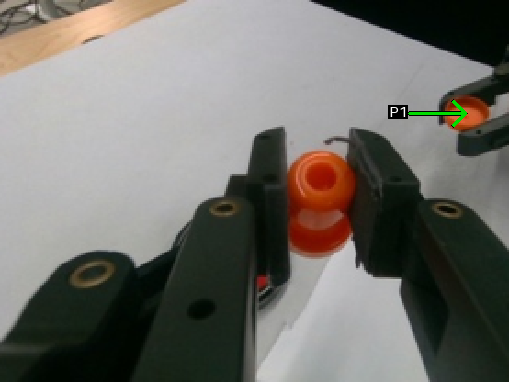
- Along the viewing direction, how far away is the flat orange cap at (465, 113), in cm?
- 22.8 cm
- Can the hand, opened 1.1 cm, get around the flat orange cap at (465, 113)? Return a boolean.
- false
